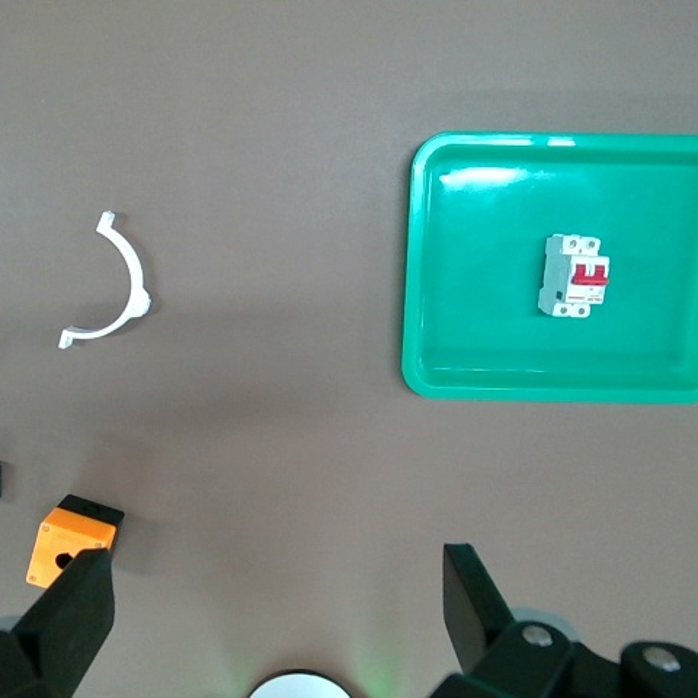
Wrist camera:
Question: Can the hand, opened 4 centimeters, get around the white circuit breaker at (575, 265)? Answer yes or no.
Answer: no

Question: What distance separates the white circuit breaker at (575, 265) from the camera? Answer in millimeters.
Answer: 512 millimeters

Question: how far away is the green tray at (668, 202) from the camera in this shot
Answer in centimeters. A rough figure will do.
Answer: 56 centimeters

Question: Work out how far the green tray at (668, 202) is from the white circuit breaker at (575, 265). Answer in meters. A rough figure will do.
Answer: 0.14 meters

